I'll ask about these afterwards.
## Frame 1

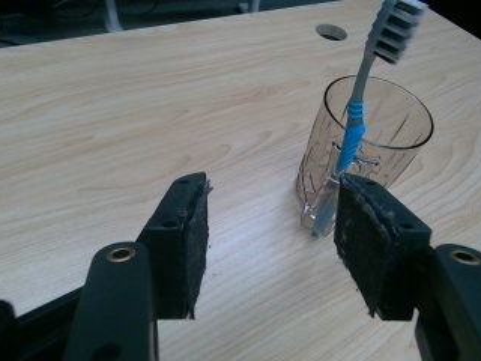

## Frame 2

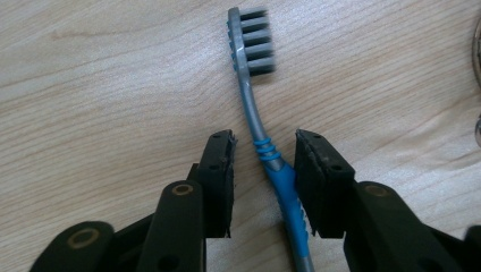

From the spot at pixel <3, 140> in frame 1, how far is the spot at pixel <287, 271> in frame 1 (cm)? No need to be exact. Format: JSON {"result_cm": 28}
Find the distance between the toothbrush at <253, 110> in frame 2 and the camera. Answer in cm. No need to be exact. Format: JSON {"result_cm": 11}
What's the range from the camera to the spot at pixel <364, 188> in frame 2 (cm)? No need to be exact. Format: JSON {"result_cm": 7}
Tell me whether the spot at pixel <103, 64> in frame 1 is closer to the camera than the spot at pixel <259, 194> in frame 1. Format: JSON {"result": false}
